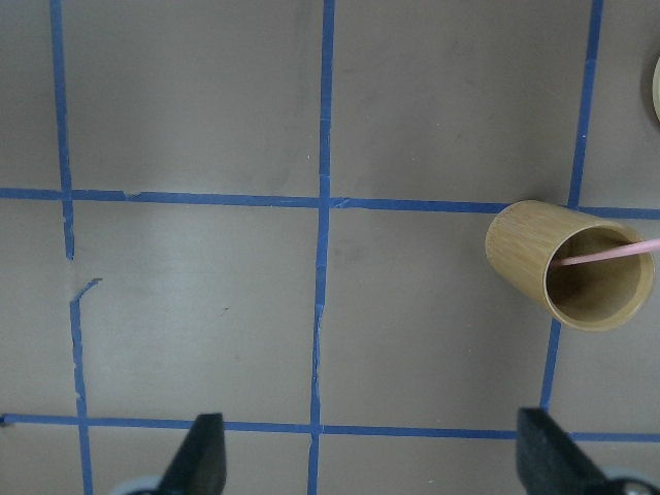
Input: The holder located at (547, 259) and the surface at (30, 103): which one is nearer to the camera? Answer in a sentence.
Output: It's the holder located at (547, 259).
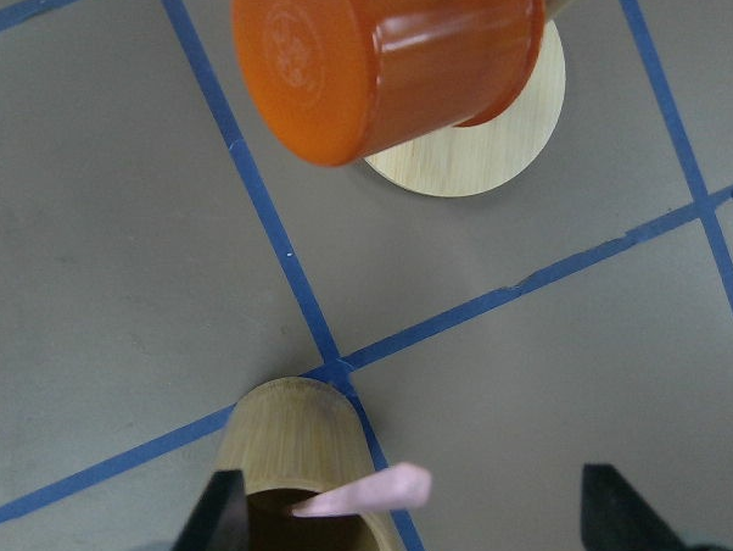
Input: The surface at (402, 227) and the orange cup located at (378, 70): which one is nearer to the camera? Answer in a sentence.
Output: It's the orange cup located at (378, 70).
